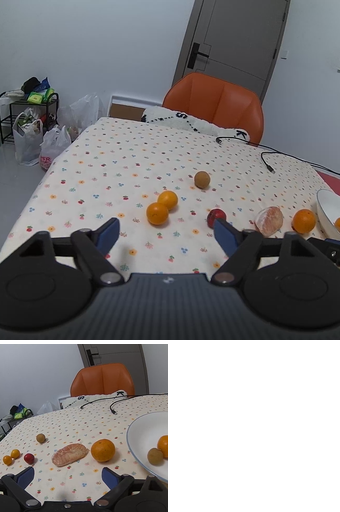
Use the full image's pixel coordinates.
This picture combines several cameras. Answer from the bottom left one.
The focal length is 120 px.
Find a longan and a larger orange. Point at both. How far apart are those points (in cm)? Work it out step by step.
Longan: pixel (40, 437), depth ≈ 32.7 cm
Larger orange: pixel (103, 450), depth ≈ 19.3 cm
Difference across the image ≈ 13.6 cm
Depth difference = 32.7 - 19.3 = 13.4 cm
Distance = √(difference across the image² + depth difference²) = √(13.6² + 13.4²) = 19.1 cm
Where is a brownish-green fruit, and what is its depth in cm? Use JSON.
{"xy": [155, 456], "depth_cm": 14.6}
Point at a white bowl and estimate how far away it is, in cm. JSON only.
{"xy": [143, 430], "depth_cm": 21.3}
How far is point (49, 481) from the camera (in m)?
0.21
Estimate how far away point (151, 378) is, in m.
1.15
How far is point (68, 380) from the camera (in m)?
1.55
